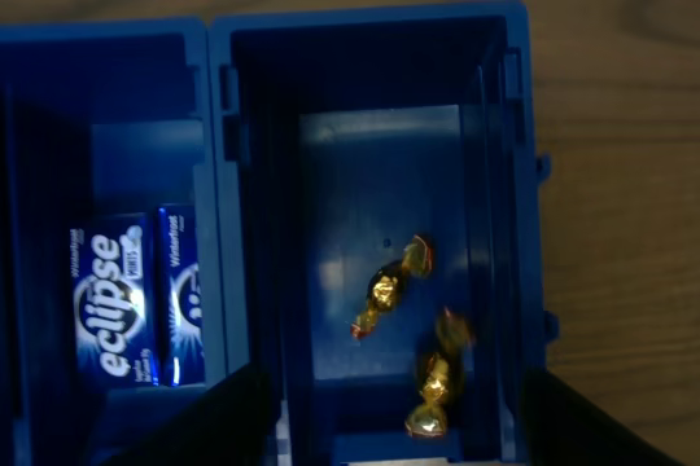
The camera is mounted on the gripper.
the gold foil candy located at (x=425, y=425) width (real) - 1.8 cm
Euclidean the gold foil candy located at (x=425, y=425)–the blue three-compartment tray located at (x=331, y=123) - 14.7 cm
